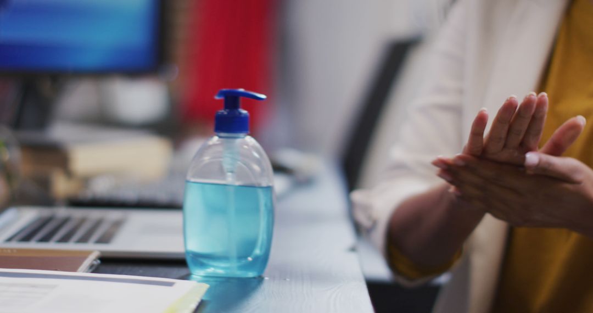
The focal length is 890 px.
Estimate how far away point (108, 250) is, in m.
0.879
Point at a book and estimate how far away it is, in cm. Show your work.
Position in the image: (90, 156)
Opposite edges: (21, 158), (171, 154)
Size in pixels = √((171 − 21)² + (158 − 154)²) = 150 px
Physical size ≈ 22.3 cm
Distance = focal length × physical size / size in pixels = 890 × 22.3 / 150 = 132.3 cm
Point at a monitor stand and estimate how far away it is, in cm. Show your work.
Position in the image: (35, 103)
Opposite edges: (21, 129), (50, 76)
Size in pixels = √((50 − 21)² + (129 − 76)²) = 60 px
Physical size ≈ 9.3 cm
Distance = focal length × physical size / size in pixels = 890 × 9.3 / 60 = 137.9 cm
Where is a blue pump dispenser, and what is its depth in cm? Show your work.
Position in the image: (229, 197)
Opposite edges: (224, 275), (235, 90)
Size in pixels = √((235 − 224)² + (275 − 90)²) = 185 px
Physical size ≈ 17.2 cm
Distance = focal length × physical size / size in pixels = 890 × 17.2 / 185 = 82.7 cm
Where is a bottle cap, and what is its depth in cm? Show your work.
Position in the image: (234, 111)
Opposite edges: (224, 132), (243, 89)
Size in pixels = √((243 − 224)² + (132 − 89)²) = 47 px
Physical size ≈ 4.3 cm
Distance = focal length × physical size / size in pixels = 890 × 4.3 / 47 = 81.4 cm
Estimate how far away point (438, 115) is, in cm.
115.0
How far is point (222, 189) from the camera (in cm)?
81.9
